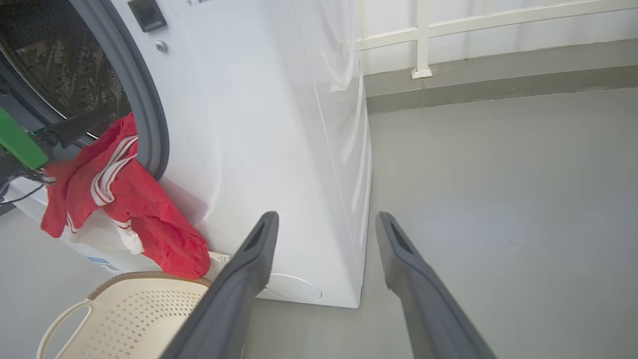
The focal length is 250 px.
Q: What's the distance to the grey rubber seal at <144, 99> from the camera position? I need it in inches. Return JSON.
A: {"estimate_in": 8.2}
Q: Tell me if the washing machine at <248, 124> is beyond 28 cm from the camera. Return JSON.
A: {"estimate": false}
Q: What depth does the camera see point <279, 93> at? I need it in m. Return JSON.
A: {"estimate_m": 0.162}
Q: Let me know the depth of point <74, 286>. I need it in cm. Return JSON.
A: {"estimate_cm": 58.7}
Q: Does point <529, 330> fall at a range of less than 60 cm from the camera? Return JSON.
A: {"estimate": true}
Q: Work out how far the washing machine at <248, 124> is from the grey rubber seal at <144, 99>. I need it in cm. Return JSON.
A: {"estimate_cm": 10.6}
